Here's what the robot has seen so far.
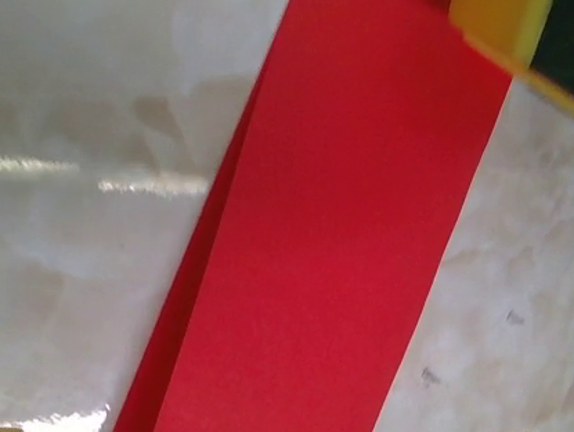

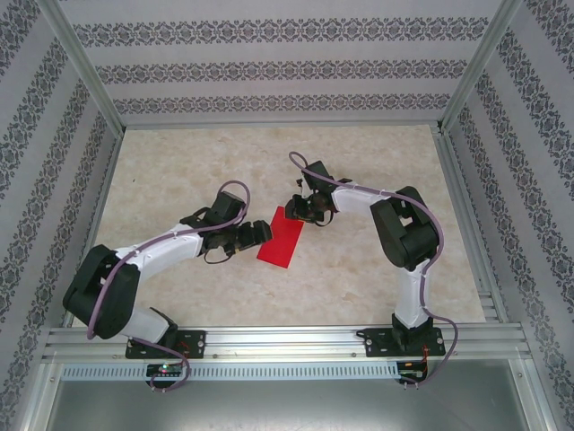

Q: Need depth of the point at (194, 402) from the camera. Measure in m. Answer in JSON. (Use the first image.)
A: {"answer_m": 0.146}
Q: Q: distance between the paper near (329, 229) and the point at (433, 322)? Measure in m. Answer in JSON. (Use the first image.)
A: {"answer_m": 0.065}
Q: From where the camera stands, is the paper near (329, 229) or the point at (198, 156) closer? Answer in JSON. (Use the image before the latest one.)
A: {"answer": "point at (198, 156)"}
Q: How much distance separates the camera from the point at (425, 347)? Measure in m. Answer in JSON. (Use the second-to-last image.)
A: {"answer_m": 0.201}
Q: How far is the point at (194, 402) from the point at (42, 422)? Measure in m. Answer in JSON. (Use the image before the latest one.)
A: {"answer_m": 0.040}
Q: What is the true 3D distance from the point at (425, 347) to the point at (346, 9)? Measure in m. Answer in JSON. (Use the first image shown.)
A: {"answer_m": 0.120}
